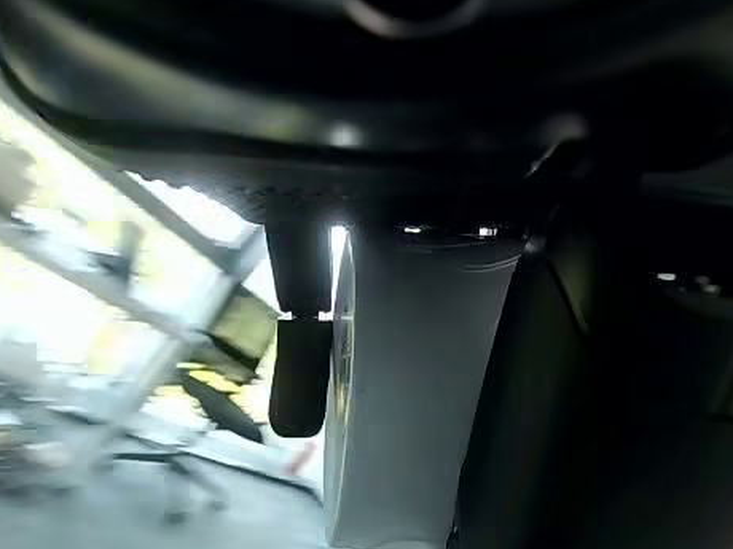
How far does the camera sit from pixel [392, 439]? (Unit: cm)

8.5

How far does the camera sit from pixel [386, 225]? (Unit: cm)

8.3

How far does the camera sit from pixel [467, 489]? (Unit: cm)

7.4

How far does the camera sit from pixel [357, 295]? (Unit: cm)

8.6

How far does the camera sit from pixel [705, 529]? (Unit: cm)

5.2

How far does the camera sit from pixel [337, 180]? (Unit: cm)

6.4

